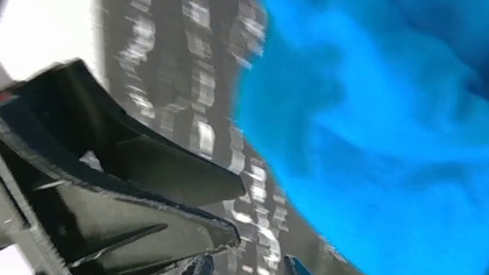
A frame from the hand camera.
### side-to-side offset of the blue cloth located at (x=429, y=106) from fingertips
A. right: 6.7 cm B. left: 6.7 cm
A

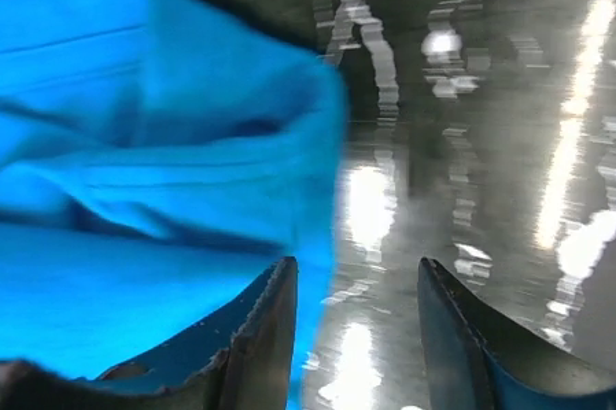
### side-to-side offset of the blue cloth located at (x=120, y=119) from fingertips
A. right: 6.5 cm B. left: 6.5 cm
B

